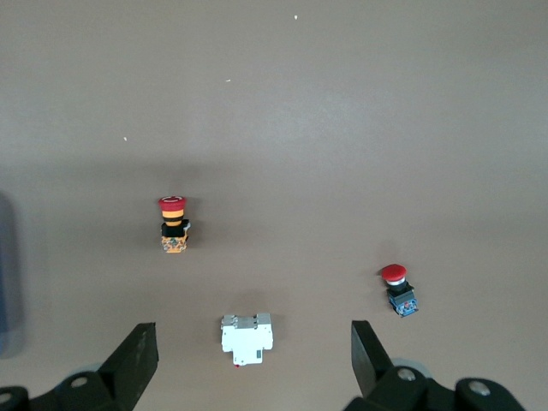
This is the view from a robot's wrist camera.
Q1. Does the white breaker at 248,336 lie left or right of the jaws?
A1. Left, I think.

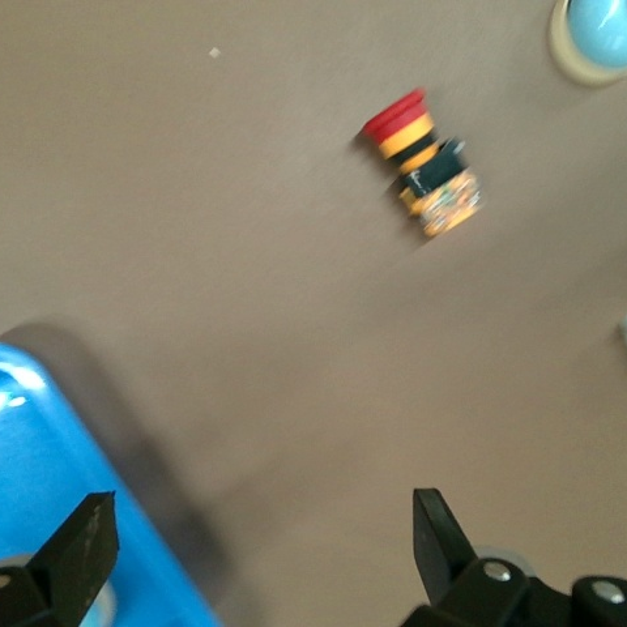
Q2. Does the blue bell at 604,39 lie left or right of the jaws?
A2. Right, I think.

